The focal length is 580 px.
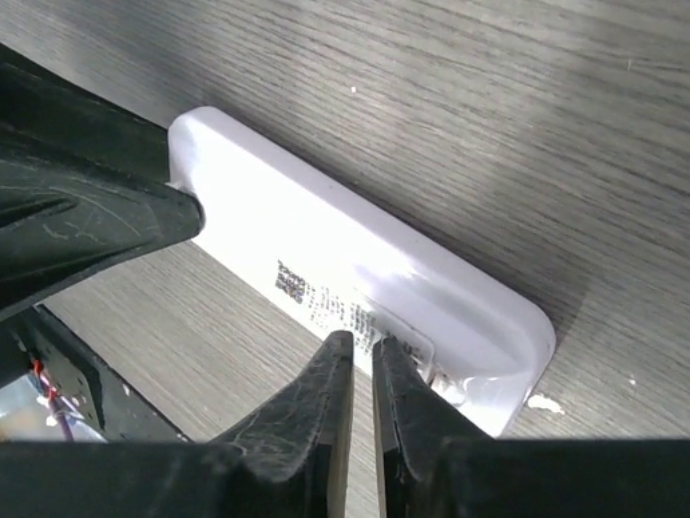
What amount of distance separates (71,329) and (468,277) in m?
0.342

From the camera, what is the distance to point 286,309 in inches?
6.82

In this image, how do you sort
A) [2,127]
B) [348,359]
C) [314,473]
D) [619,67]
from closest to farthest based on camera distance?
1. [314,473]
2. [619,67]
3. [348,359]
4. [2,127]

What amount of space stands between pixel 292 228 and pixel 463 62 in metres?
0.063

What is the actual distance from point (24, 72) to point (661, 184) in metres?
0.171

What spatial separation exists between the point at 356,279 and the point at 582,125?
0.215ft

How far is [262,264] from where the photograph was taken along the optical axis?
0.562 feet

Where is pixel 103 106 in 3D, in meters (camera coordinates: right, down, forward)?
(-0.074, -0.047, 0.183)

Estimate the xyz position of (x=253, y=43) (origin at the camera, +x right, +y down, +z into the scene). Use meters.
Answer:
(-0.026, -0.060, 0.166)

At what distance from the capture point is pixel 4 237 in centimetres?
16.3

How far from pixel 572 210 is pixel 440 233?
0.037 metres

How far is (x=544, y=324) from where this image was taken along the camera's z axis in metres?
0.134

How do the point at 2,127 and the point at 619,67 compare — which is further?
the point at 2,127

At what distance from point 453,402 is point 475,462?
113mm

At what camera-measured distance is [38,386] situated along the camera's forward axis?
20.76 inches

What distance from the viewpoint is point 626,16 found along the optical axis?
0.102 metres

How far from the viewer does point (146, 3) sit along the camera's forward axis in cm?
19.0

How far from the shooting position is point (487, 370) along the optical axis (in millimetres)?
134

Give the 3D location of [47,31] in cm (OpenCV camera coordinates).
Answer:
(-11.9, -9.1, 23.9)

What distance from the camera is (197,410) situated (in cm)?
31.8

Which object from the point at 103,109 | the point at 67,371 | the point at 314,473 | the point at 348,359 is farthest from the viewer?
the point at 67,371

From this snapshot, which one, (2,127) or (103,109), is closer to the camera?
(2,127)

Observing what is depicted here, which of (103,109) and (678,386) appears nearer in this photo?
(678,386)
